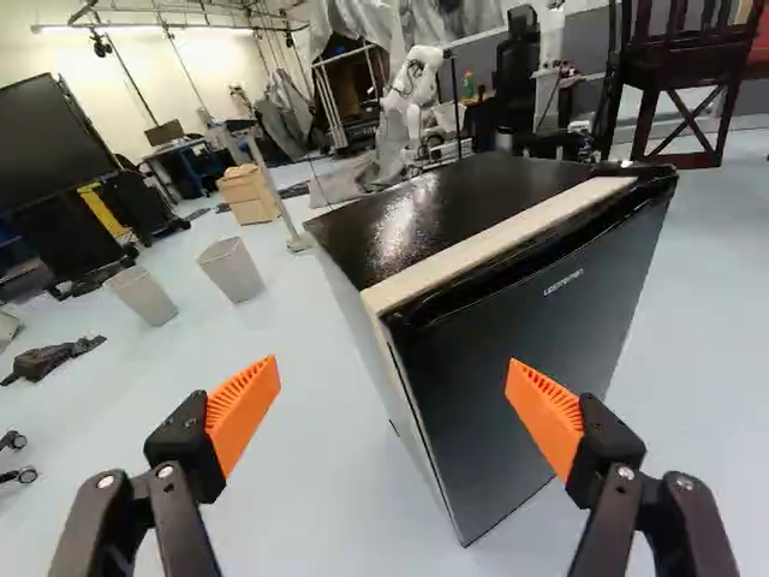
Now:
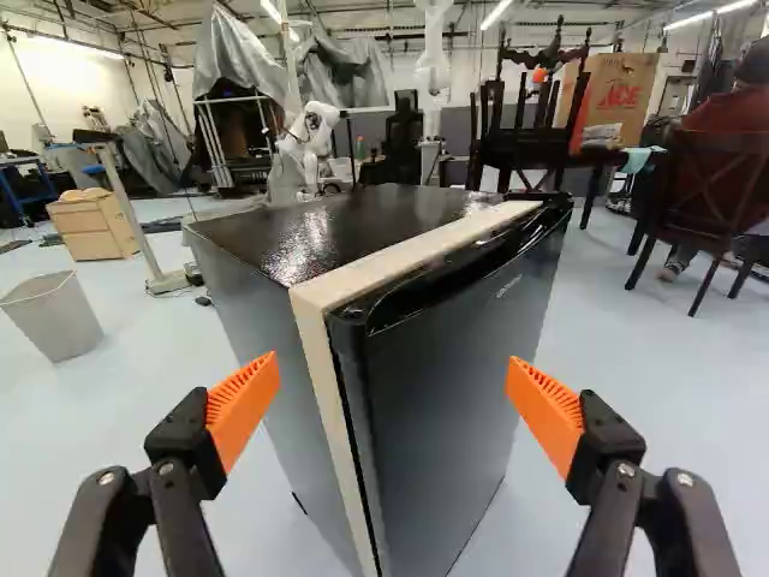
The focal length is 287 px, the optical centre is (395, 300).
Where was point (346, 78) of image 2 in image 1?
[454, 3]
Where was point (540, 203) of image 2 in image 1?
[630, 181]
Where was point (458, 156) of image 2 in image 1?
[591, 75]
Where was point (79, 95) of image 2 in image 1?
[225, 76]
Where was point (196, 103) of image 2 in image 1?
[313, 67]
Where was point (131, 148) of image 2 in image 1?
[268, 120]
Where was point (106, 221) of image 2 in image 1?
[257, 191]
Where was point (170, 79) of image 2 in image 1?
[291, 45]
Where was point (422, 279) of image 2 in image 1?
[459, 287]
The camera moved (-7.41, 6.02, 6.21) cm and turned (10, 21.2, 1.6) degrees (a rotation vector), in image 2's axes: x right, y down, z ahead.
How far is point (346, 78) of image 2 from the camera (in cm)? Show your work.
Same point in image 1: (454, 3)
Lens distortion: too large to triangulate
Estimated depth ≈ 348.9 cm
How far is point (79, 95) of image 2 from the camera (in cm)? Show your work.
Same point in image 1: (225, 76)
Lens distortion: too large to triangulate
Estimated depth ≈ 469.8 cm
